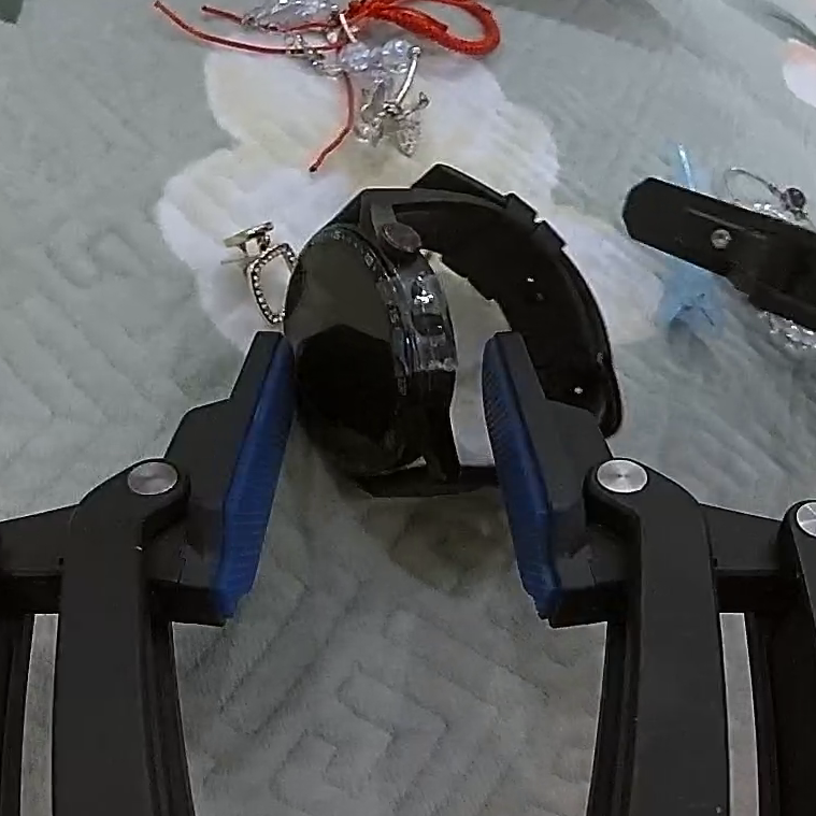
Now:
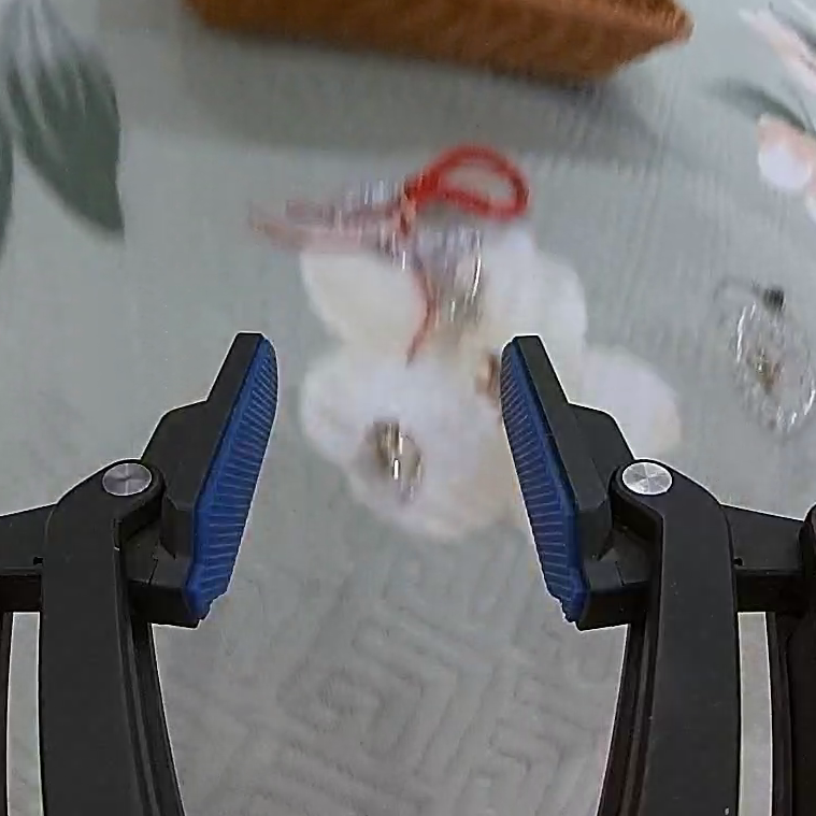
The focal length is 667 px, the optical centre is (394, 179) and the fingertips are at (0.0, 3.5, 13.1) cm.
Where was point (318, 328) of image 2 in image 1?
[208, 128]
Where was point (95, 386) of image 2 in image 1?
out of view
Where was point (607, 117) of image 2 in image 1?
out of view
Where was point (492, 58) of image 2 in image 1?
out of view
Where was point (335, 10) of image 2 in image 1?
out of view
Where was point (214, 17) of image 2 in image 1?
out of view
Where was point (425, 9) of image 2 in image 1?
out of view
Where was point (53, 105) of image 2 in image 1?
out of view
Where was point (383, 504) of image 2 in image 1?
[234, 320]
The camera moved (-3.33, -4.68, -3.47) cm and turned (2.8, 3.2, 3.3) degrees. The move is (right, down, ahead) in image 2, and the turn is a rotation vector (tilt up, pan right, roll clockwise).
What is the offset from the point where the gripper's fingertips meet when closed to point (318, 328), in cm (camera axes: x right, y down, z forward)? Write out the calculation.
In image 1: (208, 128)
Lens distortion: small
Without the rotation = (208, 128) rotated by (-2.8, -3.2, -3.3) degrees = (166, 172)
Disparity in y = 172 - 328 = -156 px
Pixels from centre = 172 - 179 = -7 px
Depth = (focal length × move down - pixels from centre × move ahead) / disparity = (667 × (-4.68) - (-7) × (-3.47)) / (-156) = (-3121.56 - 24.29) / (-156) = -3145.85 / (-156) = 20.2 cm
Right of the camera = (x - centre x) × depth / focal length = (318 - 394) × 20.2 / 667 = -2.3 cm
Down from the camera = (y - centre y) × depth / focal length = (328 - 179) × 20.2 / 667 = 4.5 cm
Offset = (right, down, depth) - fingertips = (-2.3, 4.5, 20.2) - (0.0, 3.5, 13.1) = (-2.3, 1.0, 7.1) cm
Would the fingertips close on that exact spot? no
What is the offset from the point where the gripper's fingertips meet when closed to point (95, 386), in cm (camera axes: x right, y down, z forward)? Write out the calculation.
In image 1: out of view, so can't triangulate
Estimated depth ≈ 15.5 cm
Right of the camera ≈ -7.8 cm
Down from the camera ≈ 5.4 cm
Offset = (right, down, depth) - fingertips = (-7.8, 5.4, 15.5) - (0.0, 3.5, 13.1) = (-7.8, 1.9, 2.4) cm
Would the fingertips close on that exact spot? no
